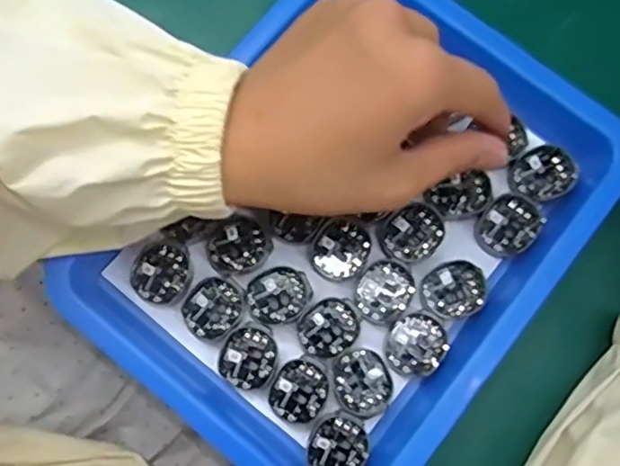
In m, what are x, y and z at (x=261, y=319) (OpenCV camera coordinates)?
(-0.022, 0.038, 0.280)

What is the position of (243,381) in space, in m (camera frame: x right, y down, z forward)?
(-0.029, 0.065, 0.275)

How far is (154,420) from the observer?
18.68 inches

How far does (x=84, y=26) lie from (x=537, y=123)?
20.6 cm

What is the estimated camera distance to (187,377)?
287mm

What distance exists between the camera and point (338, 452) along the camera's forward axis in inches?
10.59

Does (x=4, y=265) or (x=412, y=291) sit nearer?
(x=4, y=265)

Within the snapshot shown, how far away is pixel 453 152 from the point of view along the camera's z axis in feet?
0.799

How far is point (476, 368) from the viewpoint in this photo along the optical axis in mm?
260

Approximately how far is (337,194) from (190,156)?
0.054m

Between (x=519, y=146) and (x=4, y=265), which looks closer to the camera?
(x=4, y=265)

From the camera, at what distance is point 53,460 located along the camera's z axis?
37.7cm

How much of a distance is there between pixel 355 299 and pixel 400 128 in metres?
0.094

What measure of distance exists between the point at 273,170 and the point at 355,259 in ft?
0.259

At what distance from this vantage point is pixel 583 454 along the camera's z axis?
0.792 feet

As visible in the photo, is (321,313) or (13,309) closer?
(321,313)

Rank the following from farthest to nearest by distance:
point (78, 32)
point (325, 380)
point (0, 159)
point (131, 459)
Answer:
1. point (131, 459)
2. point (325, 380)
3. point (78, 32)
4. point (0, 159)

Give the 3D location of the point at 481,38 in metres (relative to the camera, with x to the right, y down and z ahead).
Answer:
(0.081, -0.092, 0.299)

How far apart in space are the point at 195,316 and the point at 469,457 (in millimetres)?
140

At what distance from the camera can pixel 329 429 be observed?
10.66 inches

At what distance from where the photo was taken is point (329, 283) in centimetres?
28.4

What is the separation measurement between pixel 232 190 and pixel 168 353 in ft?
0.323

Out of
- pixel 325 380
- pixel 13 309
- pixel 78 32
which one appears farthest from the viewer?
pixel 13 309
